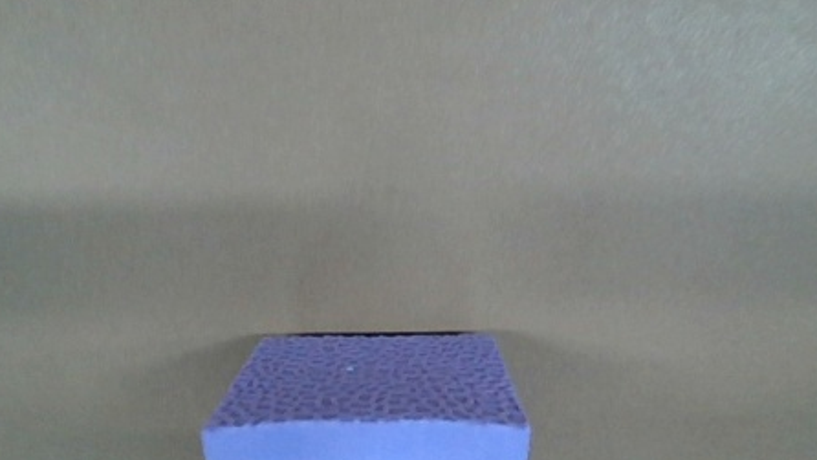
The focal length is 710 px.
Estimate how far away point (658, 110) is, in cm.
19.2
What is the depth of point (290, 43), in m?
0.185
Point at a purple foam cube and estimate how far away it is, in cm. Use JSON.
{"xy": [332, 422], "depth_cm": 12.0}
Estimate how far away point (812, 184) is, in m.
0.195
